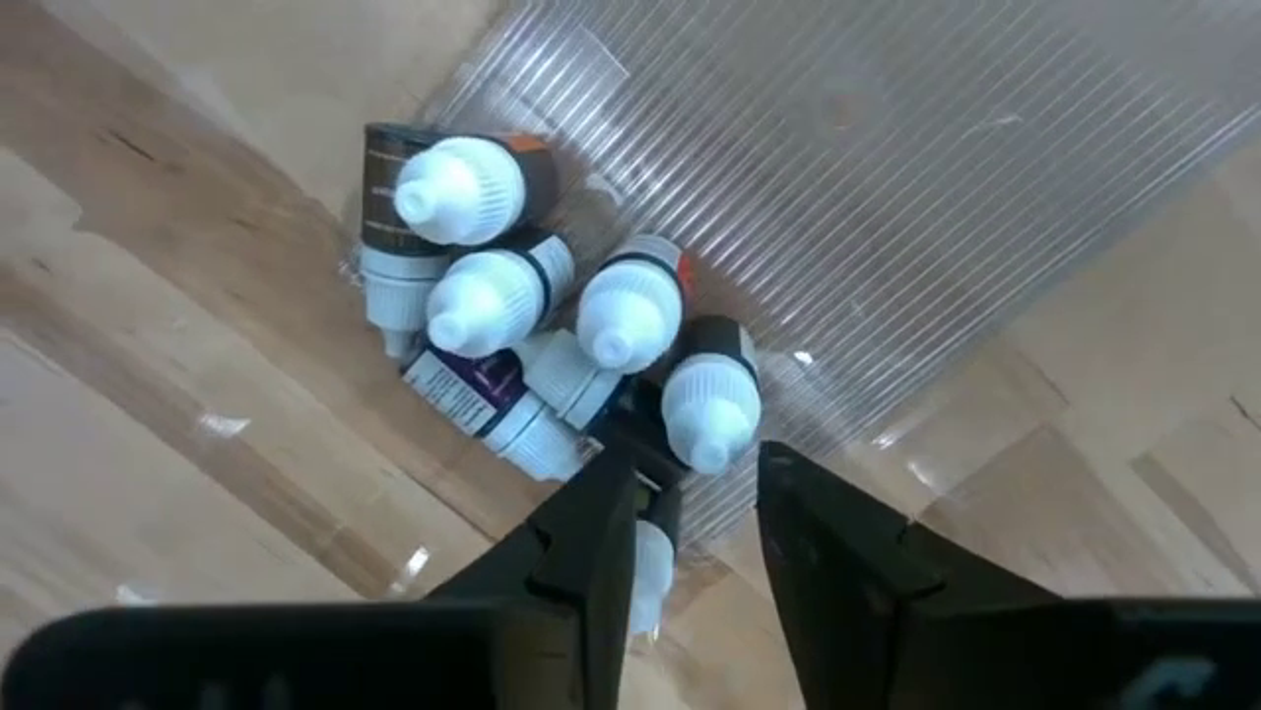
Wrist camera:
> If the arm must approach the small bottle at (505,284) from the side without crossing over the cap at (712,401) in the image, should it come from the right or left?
left
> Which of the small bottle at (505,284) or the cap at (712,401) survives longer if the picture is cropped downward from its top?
the cap
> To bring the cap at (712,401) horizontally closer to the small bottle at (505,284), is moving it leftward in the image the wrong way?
no
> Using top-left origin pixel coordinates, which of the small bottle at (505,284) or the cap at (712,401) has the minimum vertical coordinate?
the small bottle
